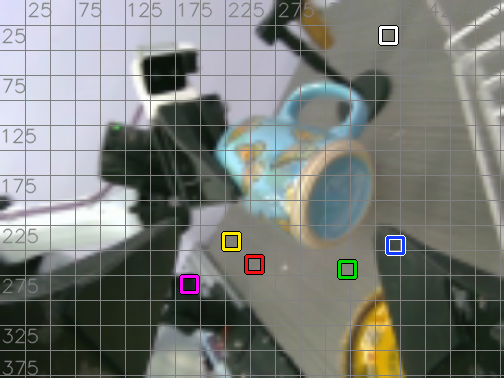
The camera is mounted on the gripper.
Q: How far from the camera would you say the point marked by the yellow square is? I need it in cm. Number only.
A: 79.2
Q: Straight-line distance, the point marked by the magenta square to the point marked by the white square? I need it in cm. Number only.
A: 59.0
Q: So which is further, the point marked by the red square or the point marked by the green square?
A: point marked by the red square
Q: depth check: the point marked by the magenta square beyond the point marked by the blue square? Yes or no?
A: yes
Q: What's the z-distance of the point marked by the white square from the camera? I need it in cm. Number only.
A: 61.2
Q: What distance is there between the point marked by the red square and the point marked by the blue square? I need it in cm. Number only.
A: 57.9
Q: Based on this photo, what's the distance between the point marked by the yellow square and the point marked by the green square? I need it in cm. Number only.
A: 36.1
